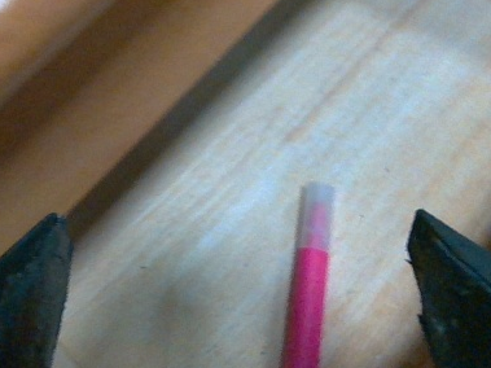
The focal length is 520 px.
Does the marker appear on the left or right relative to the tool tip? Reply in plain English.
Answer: My answer: right.
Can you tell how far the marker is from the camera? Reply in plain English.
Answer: 235 mm, roughly.
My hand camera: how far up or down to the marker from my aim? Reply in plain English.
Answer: Should be 125 mm down.
